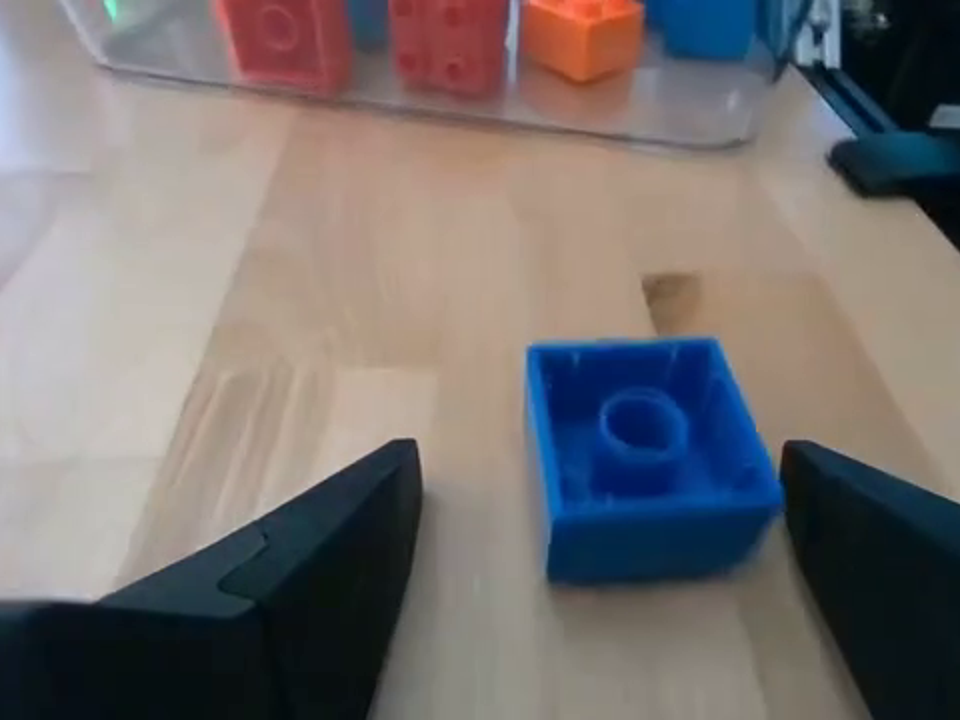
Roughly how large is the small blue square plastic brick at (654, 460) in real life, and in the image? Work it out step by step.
Real size ≈ 3.8 cm
Opposite edges: (646, 341), (662, 579)
Size in the image = √((662 − 646)² + (579 − 341)²) = 239 px
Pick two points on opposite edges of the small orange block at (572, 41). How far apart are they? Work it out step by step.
Real size ≈ 4.5 cm
Opposite edges: (521, 41), (641, 41)
Size in the image = 641 − 521 = 120 px
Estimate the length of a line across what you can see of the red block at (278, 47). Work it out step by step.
Real size ≈ 3.7 cm
Opposite edges: (233, 47), (351, 47)
Size in the image = 351 − 233 = 118 px
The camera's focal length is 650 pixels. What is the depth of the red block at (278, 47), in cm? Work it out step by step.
Depth = focal length × real size ÷ size in the image = 650 × 3.7 ÷ 118 = 20.4 cm
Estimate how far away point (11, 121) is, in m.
0.194
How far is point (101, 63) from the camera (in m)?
0.225
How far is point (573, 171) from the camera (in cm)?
19.4
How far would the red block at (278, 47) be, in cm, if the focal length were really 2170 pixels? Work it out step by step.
Depth = focal length × real size ÷ size in the image = 2170 × 3.7 ÷ 118 = 68.0 cm
